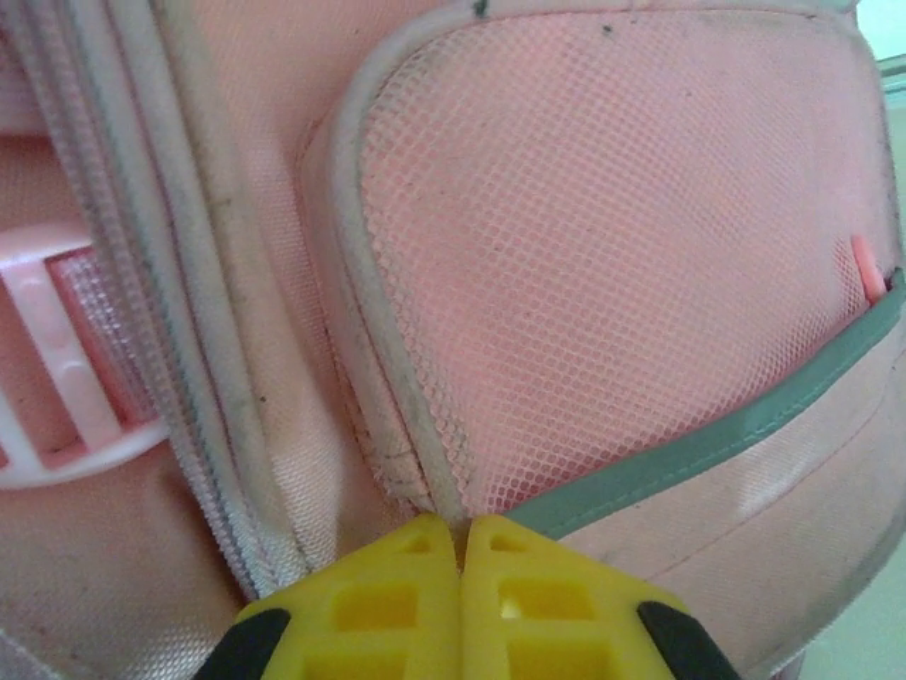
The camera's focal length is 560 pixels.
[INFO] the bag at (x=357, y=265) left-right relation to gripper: left
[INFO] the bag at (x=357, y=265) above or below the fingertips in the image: above
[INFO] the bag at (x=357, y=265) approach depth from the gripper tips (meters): 0.014
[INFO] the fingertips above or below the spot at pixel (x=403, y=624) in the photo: above
